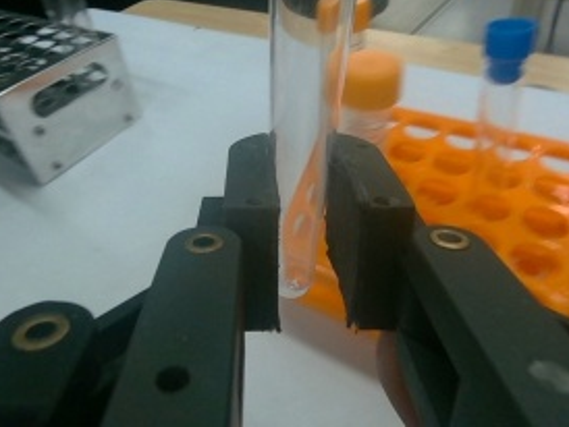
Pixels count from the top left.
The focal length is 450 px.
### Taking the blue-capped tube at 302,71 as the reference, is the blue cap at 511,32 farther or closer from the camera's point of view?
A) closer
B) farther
B) farther

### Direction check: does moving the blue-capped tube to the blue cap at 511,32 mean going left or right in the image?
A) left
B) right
B) right

